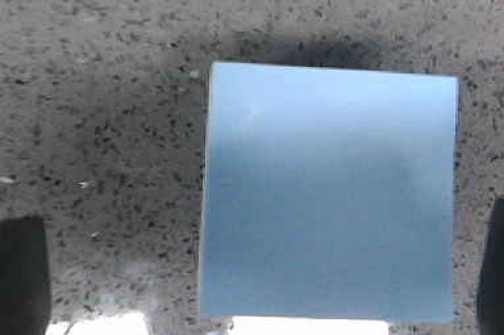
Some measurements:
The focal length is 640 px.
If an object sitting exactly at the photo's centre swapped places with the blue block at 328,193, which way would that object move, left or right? right
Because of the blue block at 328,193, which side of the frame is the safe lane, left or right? left
